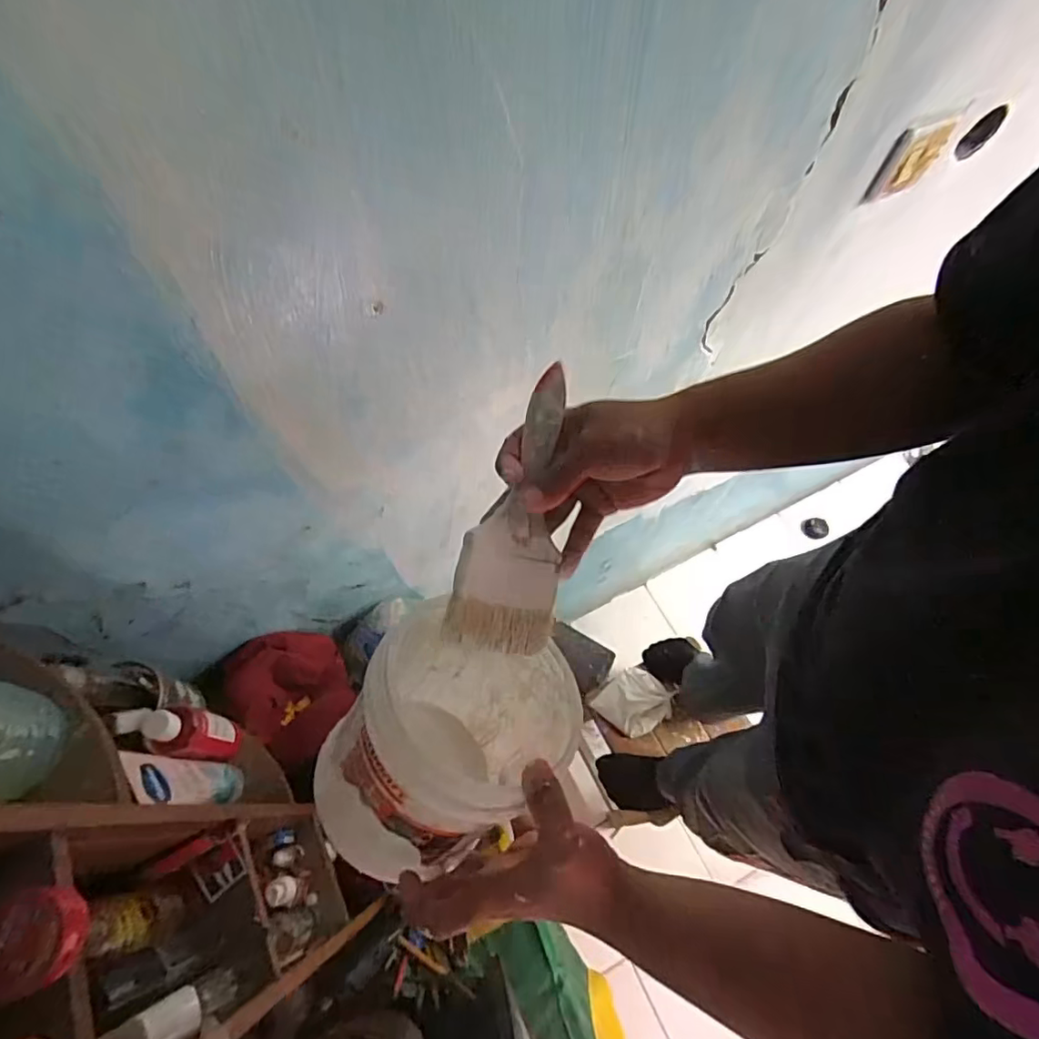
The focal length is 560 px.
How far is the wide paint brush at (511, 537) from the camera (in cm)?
35.5
